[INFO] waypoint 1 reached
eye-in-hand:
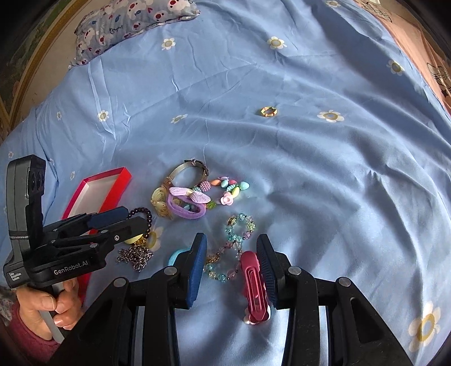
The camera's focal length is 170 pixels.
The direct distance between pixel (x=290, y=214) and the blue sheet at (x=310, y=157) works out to 0.076 m.
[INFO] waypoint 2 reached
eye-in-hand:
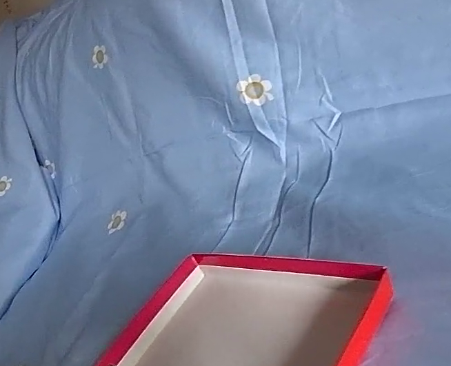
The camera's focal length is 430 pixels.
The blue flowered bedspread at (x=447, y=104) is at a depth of 0.428 m.
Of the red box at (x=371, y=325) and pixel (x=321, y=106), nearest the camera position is the red box at (x=371, y=325).
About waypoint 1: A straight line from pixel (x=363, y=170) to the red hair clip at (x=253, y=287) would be 0.167 m long.
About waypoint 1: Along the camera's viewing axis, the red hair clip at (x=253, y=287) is 0.116 m out.
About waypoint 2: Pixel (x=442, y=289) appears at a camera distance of 0.263 m.
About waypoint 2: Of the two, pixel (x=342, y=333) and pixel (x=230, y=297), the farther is pixel (x=230, y=297).
